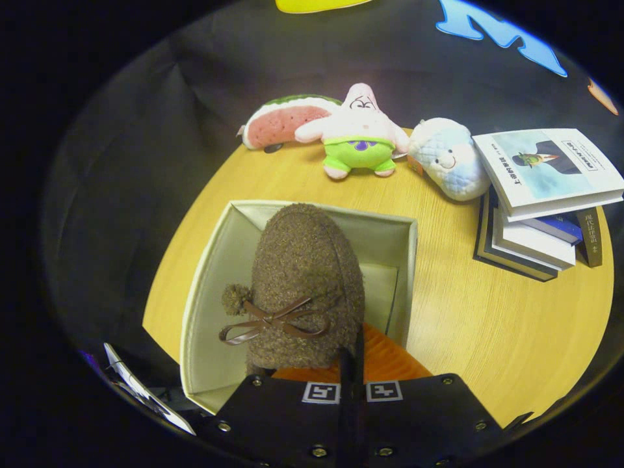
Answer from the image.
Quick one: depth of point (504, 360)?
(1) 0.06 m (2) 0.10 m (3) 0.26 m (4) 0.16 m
(4)
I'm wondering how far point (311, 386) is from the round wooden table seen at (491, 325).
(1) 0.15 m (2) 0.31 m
(2)
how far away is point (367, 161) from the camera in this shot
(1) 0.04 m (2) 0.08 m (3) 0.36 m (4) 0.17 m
(3)
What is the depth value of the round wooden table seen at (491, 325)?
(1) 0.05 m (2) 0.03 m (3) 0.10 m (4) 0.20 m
(4)
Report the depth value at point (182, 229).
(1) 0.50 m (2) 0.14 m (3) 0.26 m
(1)
